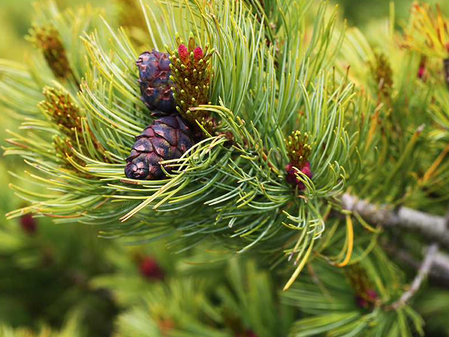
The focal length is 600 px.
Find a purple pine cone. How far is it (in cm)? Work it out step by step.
Position in the image: (158, 148)
Endpoints: (127, 177), (185, 121)
Apparent size = √((185 - 127)² + (177 - 121)²) = 81 px
True size ≈ 3.8 cm
Distance from the camera = focal length · true size / apparent size = 600 · 3.8 / 81 = 28.1 cm
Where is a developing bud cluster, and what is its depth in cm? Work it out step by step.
Position in the image: (191, 80)
Endpoints: (189, 36), (198, 127)
Apparent size = √((198 - 189)² + (127 - 36)²) = 91 px
True size ≈ 4.2 cm
Distance from the camera = focal length · true size / apparent size = 600 · 4.2 / 91 = 27.7 cm
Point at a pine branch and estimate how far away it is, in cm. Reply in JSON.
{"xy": [409, 223], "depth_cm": 37.6}
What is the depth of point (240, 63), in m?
0.288
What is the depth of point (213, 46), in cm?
28.6
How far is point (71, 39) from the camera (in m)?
0.383
